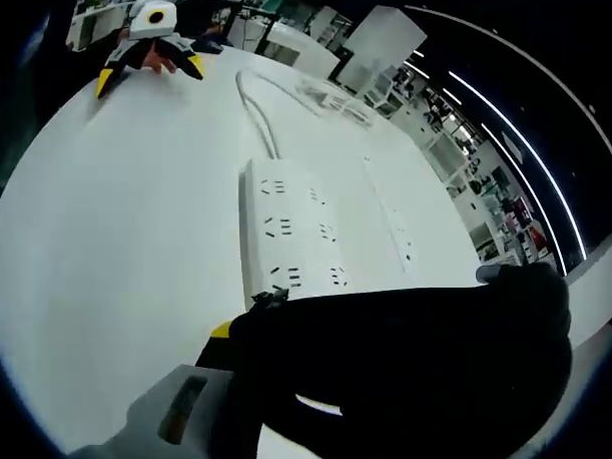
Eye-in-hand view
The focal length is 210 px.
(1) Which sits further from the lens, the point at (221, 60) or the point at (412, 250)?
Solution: the point at (221, 60)
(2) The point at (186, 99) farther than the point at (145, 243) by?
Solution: about 110 mm
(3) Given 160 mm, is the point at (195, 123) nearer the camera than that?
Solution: nope
